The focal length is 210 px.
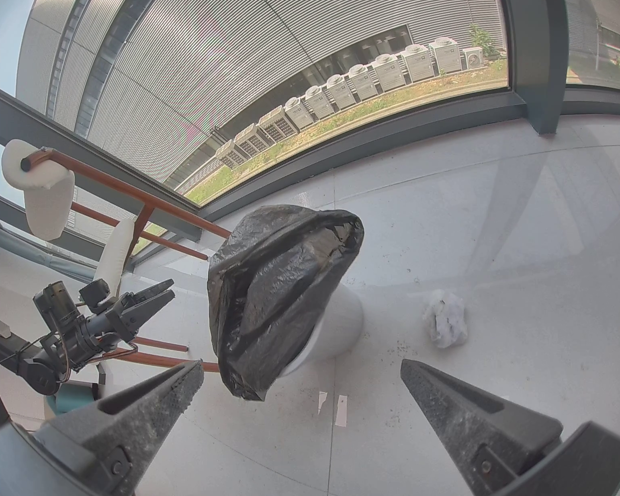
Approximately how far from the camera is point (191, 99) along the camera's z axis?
54.1 centimetres

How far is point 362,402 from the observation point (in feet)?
1.234

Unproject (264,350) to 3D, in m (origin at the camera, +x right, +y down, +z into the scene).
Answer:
(-0.060, 0.134, 0.252)

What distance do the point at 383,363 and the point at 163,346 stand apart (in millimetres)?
840

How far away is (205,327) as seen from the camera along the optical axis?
75.2 cm

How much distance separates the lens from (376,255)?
498 millimetres

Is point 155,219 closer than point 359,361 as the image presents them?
No

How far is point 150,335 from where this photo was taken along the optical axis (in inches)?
40.88

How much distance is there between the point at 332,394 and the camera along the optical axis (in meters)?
0.415

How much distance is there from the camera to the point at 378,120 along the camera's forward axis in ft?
1.954

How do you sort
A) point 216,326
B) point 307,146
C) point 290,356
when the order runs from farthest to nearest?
point 307,146 > point 216,326 > point 290,356

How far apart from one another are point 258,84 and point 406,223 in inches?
23.21

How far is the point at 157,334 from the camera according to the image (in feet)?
3.202

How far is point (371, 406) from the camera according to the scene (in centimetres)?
36.2

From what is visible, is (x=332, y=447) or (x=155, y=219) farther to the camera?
(x=155, y=219)

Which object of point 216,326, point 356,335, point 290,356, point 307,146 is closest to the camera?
point 290,356

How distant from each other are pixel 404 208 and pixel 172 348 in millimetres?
1002

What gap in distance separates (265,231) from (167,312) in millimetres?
1084

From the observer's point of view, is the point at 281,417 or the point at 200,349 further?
the point at 200,349

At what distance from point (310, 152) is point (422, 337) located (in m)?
0.662

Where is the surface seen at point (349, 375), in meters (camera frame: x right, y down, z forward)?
(0.092, 0.285, 0.416)

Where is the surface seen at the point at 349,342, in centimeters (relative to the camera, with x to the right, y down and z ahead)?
(8.4, 19.6, 40.6)

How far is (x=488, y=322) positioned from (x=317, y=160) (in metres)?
0.652
